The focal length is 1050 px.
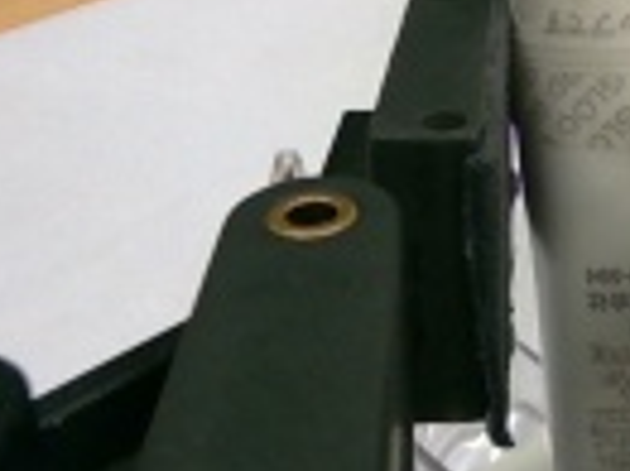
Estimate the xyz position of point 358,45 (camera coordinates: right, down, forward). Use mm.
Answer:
(18, -78, 431)

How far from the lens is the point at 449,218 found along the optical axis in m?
0.076

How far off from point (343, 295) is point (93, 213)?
304mm

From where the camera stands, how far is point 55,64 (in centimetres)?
41.6

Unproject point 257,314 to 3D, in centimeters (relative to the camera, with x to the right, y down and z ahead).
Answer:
(-0.3, 0.5, 6.8)

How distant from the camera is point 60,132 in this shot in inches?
15.38

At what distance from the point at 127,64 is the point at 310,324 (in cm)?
36.6

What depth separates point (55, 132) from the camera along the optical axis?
391mm

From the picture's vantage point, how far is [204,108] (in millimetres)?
401

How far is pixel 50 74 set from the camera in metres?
0.411

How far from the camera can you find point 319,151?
38.4 centimetres

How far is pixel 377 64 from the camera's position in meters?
0.423

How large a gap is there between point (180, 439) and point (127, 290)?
11.25 inches

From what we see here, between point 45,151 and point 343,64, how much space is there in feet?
0.375

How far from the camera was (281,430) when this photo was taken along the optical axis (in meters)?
0.058

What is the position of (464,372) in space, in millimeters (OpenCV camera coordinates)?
(12, 11, 82)
